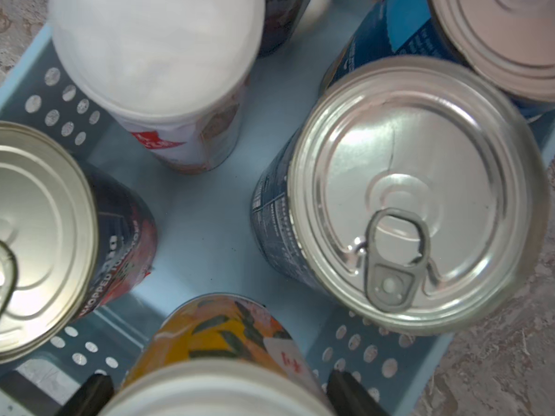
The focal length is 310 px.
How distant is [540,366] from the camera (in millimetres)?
252

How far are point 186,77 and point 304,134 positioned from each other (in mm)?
41

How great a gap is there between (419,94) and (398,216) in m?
0.04

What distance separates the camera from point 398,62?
11.0cm

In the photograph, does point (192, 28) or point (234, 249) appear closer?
point (192, 28)

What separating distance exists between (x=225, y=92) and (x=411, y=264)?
0.08 meters

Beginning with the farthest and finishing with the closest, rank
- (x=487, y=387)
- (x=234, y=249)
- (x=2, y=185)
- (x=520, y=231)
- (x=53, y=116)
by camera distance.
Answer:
(x=487, y=387), (x=234, y=249), (x=53, y=116), (x=520, y=231), (x=2, y=185)

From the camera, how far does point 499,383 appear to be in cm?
24.4

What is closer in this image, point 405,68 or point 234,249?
point 405,68

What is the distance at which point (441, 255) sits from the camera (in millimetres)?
109

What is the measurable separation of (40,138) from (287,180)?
0.09 m

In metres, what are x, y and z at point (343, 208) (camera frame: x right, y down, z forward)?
(0.020, 0.000, 0.105)

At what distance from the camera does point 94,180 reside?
4.22 inches

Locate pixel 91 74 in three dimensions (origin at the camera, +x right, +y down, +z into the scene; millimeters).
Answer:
(-57, -39, 88)

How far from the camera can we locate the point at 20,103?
0.405 feet

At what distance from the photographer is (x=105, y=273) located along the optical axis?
0.12 metres

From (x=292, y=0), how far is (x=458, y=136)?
11.6cm

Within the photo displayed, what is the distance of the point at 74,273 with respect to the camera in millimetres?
95

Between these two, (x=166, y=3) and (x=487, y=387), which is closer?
(x=166, y=3)

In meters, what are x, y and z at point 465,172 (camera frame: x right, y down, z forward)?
(0.058, -0.010, 0.112)

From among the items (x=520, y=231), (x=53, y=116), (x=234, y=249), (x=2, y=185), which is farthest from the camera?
(x=234, y=249)

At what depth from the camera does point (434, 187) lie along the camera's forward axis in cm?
11.0

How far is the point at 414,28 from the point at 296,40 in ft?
0.39
